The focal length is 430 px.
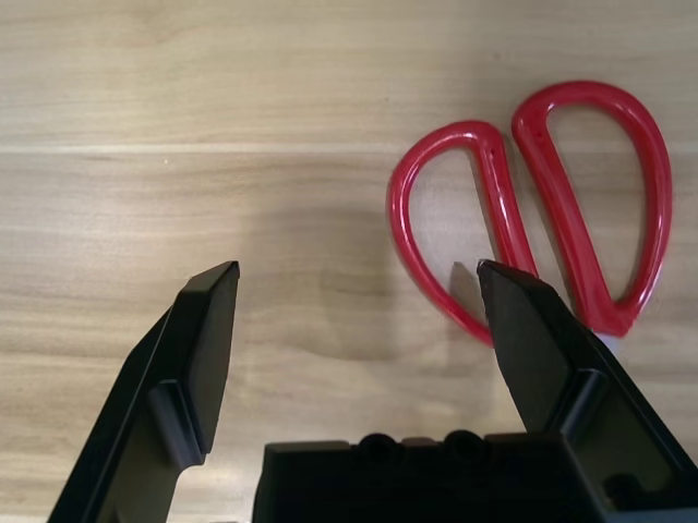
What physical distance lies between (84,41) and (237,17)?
64 mm

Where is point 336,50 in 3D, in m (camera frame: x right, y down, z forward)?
(-0.005, -0.075, 0.151)

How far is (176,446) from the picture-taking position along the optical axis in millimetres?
82

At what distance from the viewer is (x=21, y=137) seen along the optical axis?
173 millimetres

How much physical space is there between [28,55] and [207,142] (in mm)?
86

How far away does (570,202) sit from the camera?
0.443ft

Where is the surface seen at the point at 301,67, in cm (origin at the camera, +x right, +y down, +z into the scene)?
(-1.7, -7.1, 15.3)

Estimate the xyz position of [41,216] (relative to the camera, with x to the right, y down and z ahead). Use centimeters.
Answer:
(-12.5, -1.9, 17.2)

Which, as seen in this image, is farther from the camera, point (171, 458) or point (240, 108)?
point (240, 108)

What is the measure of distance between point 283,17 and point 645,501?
0.17m

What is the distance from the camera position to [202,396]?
0.09 m

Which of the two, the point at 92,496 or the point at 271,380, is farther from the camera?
the point at 271,380

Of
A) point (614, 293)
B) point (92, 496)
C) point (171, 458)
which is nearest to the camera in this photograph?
point (92, 496)

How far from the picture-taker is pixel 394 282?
5.94 inches

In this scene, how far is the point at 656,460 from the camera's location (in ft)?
0.22

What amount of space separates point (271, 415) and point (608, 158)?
147 mm

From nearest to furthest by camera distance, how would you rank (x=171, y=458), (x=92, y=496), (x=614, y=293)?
(x=92, y=496), (x=171, y=458), (x=614, y=293)

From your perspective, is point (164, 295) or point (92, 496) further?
point (164, 295)

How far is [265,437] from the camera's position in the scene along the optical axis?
6.32 inches

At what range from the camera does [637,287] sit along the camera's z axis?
136 mm

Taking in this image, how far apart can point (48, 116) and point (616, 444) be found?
8.43 inches

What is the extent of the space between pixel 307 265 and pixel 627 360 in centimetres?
11.2

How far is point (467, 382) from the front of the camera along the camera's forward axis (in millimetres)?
148
